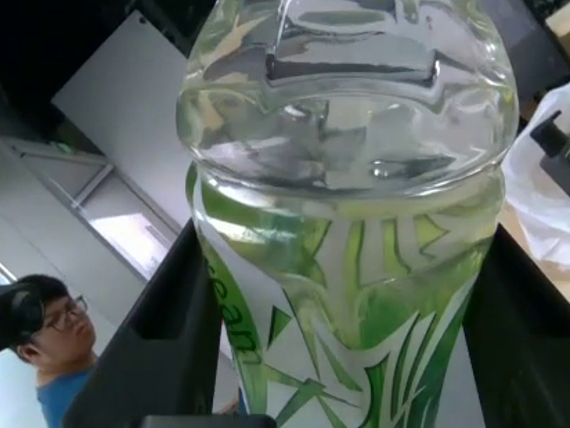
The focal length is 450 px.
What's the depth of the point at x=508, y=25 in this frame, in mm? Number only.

867

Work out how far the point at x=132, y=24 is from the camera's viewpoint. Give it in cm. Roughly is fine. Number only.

370

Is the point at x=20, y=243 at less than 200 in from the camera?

Yes

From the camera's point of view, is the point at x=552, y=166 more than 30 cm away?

Yes

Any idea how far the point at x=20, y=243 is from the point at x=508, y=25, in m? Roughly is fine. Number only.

2.78

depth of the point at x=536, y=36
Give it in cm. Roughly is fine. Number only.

82

